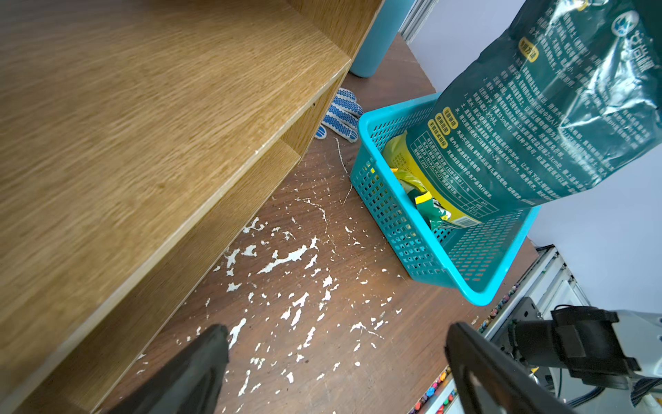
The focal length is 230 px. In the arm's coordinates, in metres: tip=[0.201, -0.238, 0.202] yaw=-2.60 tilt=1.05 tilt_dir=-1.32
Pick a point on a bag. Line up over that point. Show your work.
Bag: pixel (548, 114)
Spot straight below the gripper: (252, 340)
Gap right in the picture: about 0.240 m
Gap up in the picture: about 0.200 m
Picture right, in the arm's axes = (cos(yaw), sin(yaw)) = (cos(-2.60), sin(-2.60)) = (-0.857, -0.516)
Picture up, in the arm's axes = (-sin(yaw), cos(yaw)) = (0.516, -0.857)
Move = gap right * picture right + gap up * picture up = 0.240 * (-0.857, -0.516) + 0.200 * (0.516, -0.857) = (-0.102, -0.295) m
New position = tip + move = (0.201, -0.238) + (-0.102, -0.295) = (0.099, -0.533) m
Distance to move = sqrt((-0.102)^2 + (-0.295)^2) = 0.312 m
Lined up to begin with (within 0.02 m)? 0.312 >= 0.02, so no
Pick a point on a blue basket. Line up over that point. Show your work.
Blue basket: pixel (488, 243)
Spot straight below the gripper: (252, 340)
Gap right in the picture: about 0.329 m
Gap up in the picture: about 0.125 m
Picture right, in the arm's axes = (cos(yaw), sin(yaw)) = (cos(-2.60), sin(-2.60)) = (-0.857, -0.516)
Picture up, in the arm's axes = (-sin(yaw), cos(yaw)) = (0.516, -0.857)
Move = gap right * picture right + gap up * picture up = 0.329 * (-0.857, -0.516) + 0.125 * (0.516, -0.857) = (-0.217, -0.277) m
New position = tip + move = (0.201, -0.238) + (-0.217, -0.277) = (-0.016, -0.515) m
Distance to move = sqrt((-0.217)^2 + (-0.277)^2) = 0.352 m
Lined up to begin with (within 0.02 m)? 0.352 >= 0.02, so no
